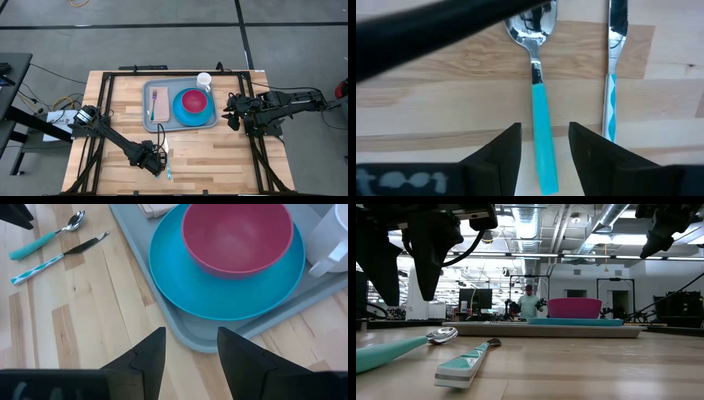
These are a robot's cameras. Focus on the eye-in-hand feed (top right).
Is the gripper lined up with the knife at column 613, row 81 to within 1.1 inches? Format: JSON
=> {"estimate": false}
Distance the end effector must still advance to come level with the spoon at column 538, row 93, in inches? Format: JSON
=> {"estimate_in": 1.9}
How much farther forward along the gripper's axis is the knife at column 613, row 81 than the fingertips, in inches? Format: JSON
=> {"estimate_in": 2.4}
to point at the spoon at column 538, row 93 how must the gripper move in left right and up down
(Unit: inches) Format: JSON Positive means right and down.
=> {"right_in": -0.2, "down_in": -0.3}
